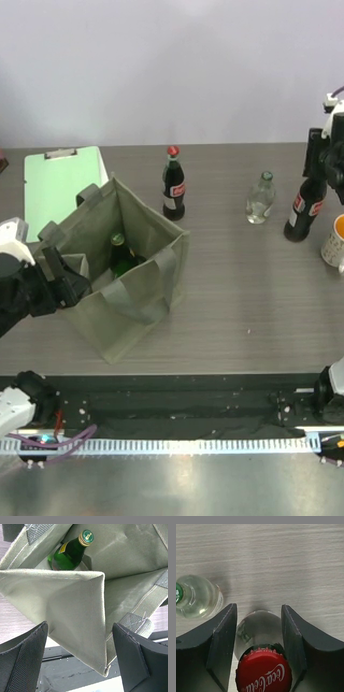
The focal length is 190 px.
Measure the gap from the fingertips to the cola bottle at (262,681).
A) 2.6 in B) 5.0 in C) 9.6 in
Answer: A
